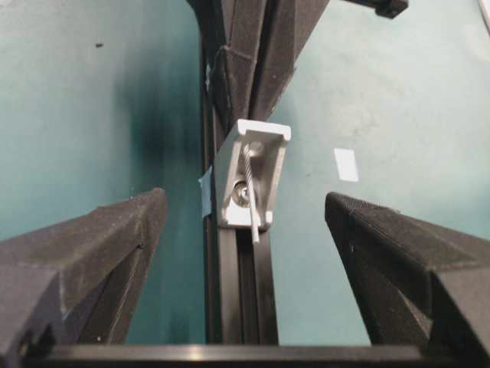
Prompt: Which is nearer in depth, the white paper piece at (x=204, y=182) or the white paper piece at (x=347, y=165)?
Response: The white paper piece at (x=204, y=182) sits closer.

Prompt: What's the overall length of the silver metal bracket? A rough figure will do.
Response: My estimate is 4 centimeters.

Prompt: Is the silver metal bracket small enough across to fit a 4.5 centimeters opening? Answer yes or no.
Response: Yes

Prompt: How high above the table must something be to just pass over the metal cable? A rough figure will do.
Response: Its top is 5 centimeters up.

